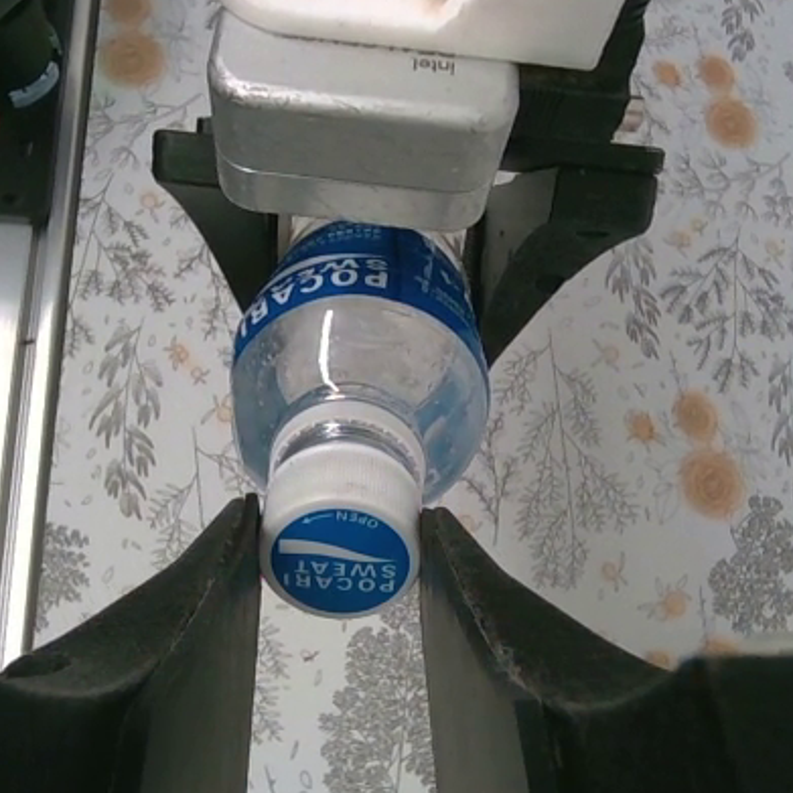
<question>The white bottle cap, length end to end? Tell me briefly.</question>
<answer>Looks like 41mm.</answer>
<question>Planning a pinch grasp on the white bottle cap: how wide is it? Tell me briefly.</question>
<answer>Around 27mm across.</answer>
